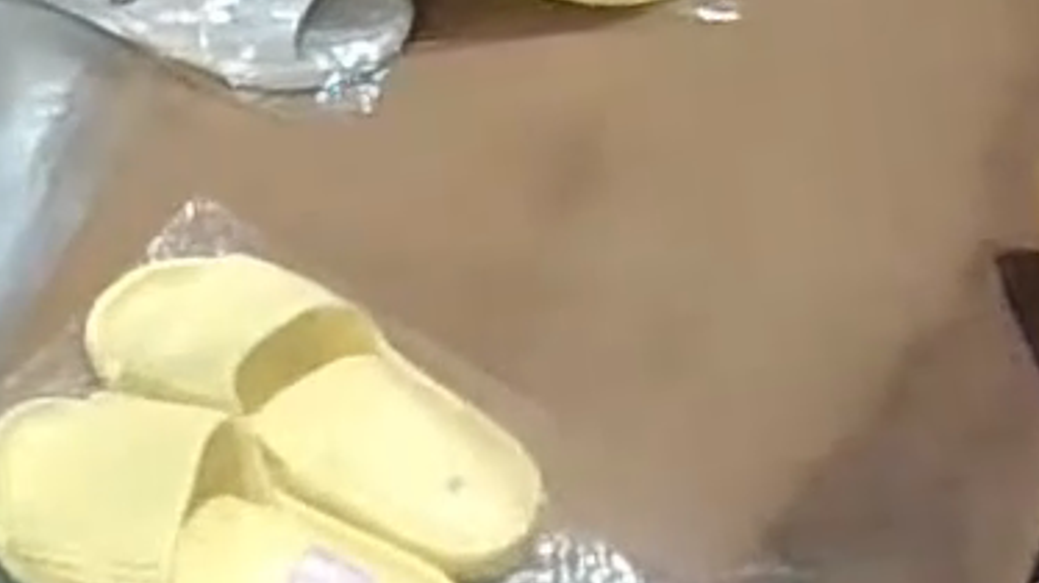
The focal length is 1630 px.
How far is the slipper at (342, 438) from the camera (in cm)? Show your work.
Edges: (108, 285), (536, 531)
True size across the line of sight: about 24.5 cm
Apparent size = sqrt((536 - 108)^2 + (531 - 285)^2) = 494 px
Distance = focal length * true size / apparent size = 1630 * 24.5 / 494 = 80.8 cm
